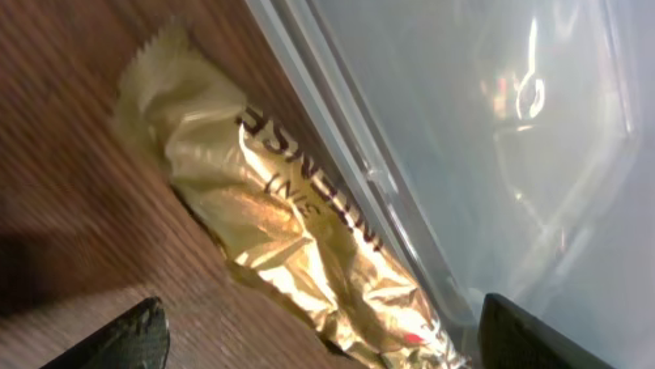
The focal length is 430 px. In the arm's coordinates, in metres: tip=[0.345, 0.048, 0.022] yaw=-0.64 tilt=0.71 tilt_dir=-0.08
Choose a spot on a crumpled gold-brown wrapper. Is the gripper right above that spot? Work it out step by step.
Crumpled gold-brown wrapper: at (285, 227)
Spot straight below the gripper: (269, 285)
Error right in the picture ≈ 0.002 m
Error up in the picture ≈ 0.017 m
Picture right, in the arm's axes = (cos(yaw), sin(yaw)) = (cos(-0.64), sin(-0.64)) = (0.802, -0.597)
Picture up, in the arm's axes = (-sin(yaw), cos(yaw)) = (0.597, 0.802)
Move = error right × picture right + error up × picture up = 0.002 × (0.802, -0.597) + 0.017 × (0.597, 0.802) = (0.012, 0.012) m
Target = tip + move = (0.345, 0.048) + (0.012, 0.012) = (0.357, 0.060) m
Distance to move = √(0.012² + 0.012²) = 0.017 m
Lined up (within 0.02 m)? 0.017 < 0.02, so yes
